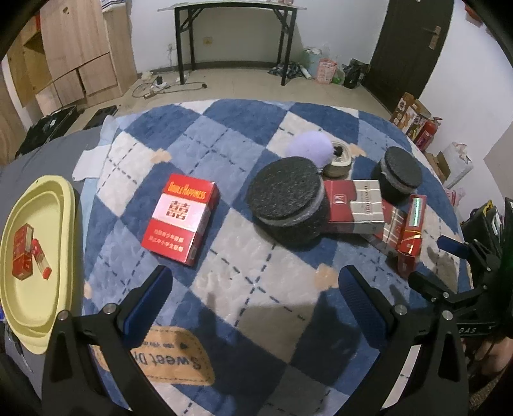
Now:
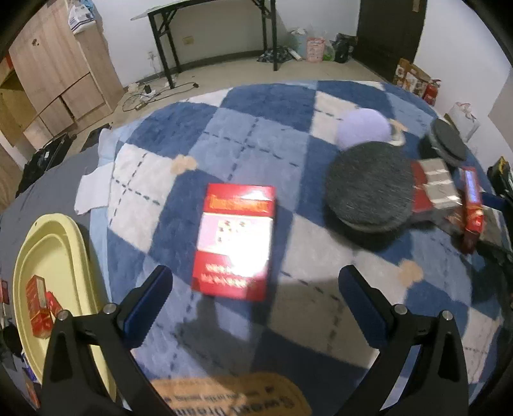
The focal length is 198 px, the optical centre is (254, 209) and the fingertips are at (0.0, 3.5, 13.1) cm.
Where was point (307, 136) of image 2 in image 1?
[263, 149]
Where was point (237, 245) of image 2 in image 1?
[178, 219]
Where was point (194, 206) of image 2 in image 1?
[160, 189]
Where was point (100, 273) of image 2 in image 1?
[82, 229]
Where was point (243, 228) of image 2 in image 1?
[185, 208]
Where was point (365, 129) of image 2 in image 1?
[307, 148]
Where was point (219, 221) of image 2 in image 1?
[170, 201]
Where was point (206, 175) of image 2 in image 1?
[174, 168]
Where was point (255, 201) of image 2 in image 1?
[198, 190]
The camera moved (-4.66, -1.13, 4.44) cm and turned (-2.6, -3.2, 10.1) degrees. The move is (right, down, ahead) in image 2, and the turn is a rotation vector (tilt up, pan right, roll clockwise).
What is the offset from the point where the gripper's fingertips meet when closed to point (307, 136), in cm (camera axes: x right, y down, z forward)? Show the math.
In image 1: (263, 149)
Lens distortion: too large to triangulate
Depth by eye ≈ 19.4 cm
Right of the camera ≈ 5.6 cm
Down from the camera ≈ -7.7 cm
Offset = (right, down, depth) − fingertips = (5.6, -7.7, 19.4) − (0.0, 3.5, 13.1) = (5.6, -11.2, 6.3) cm
Between the fingers? no
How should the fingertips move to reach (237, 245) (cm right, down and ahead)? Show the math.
In image 1: (178, 219)
Lens distortion: too large to triangulate
Depth by eye ≈ 13.2 cm
Right of the camera = (x − centre x) × depth ÷ focal length = (237 − 254) × 13.2 ÷ 198 = -1.1 cm
Down from the camera = (y − centre y) × depth ÷ focal length = (245 − 209) × 13.2 ÷ 198 = 2.4 cm
Offset = (right, down, depth) − fingertips = (-1.1, 2.4, 13.2) − (0.0, 3.5, 13.1) = (-1.1, -1.1, 0.1) cm
Between the fingers? yes
